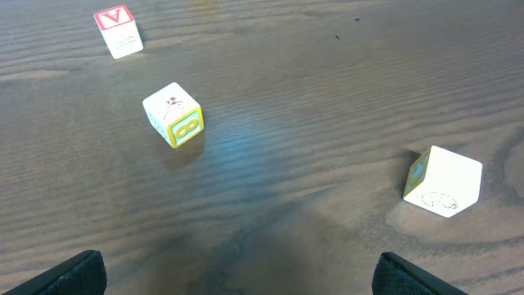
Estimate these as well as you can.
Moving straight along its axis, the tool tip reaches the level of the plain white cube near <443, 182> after 0.081 m.
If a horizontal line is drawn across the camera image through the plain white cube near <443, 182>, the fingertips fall below it.
